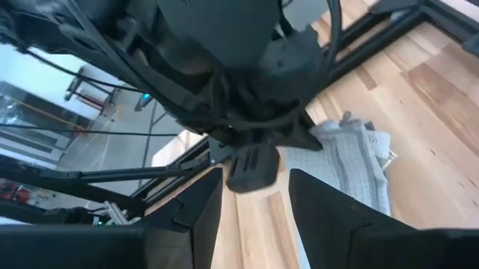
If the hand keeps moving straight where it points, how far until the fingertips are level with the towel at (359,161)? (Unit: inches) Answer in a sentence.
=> To be level with the towel at (359,161), the gripper must still advance 6.8 inches.
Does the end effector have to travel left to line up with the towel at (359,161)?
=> no
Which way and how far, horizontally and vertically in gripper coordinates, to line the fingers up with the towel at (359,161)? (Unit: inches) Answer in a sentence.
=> To line the gripper up with the towel at (359,161) in its own frame, it should move 5.5 inches right and 3.0 inches down.
